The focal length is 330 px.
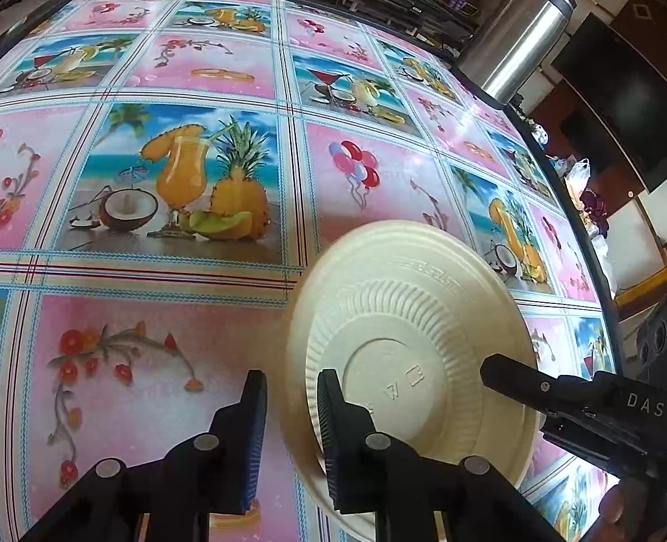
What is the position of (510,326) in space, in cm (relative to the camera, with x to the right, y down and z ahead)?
(10.2, 2.9, 16.5)

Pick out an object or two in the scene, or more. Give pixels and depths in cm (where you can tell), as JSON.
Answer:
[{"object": "cream disposable plate", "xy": [404, 349], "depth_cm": 17.0}, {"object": "table", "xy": [148, 80], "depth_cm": 19.7}, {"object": "steel flask", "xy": [518, 31]}]

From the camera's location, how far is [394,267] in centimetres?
16.2

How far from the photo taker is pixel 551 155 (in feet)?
6.295

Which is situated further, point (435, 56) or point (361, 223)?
point (435, 56)

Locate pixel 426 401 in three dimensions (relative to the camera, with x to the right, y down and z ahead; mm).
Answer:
(53, 70, 164)

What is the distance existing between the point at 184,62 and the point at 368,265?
0.800 ft

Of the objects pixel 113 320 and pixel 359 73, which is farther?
pixel 359 73

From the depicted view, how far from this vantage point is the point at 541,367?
0.750ft

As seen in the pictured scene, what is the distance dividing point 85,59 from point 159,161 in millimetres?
181

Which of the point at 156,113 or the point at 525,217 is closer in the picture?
the point at 156,113

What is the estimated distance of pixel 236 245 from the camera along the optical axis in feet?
0.535

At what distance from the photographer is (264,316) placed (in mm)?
152

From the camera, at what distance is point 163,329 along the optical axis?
12.9cm

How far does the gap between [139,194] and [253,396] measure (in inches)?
5.13

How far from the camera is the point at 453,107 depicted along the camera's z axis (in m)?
0.396

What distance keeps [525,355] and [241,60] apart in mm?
324

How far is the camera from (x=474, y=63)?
18.13 inches
